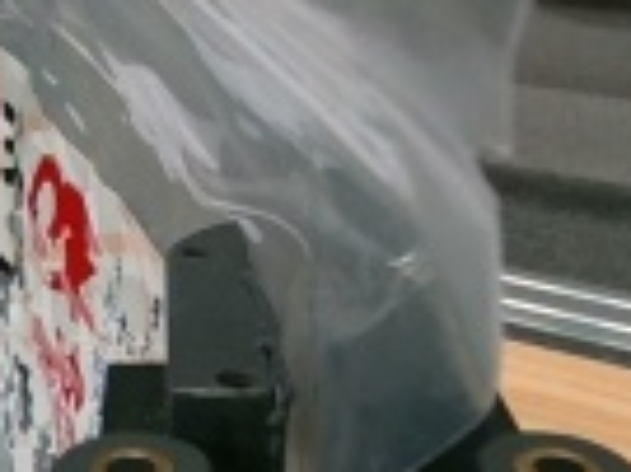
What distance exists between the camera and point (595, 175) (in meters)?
1.459

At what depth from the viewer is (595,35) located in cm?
171.5

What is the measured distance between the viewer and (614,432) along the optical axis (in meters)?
0.426

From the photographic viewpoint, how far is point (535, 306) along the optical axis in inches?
50.79
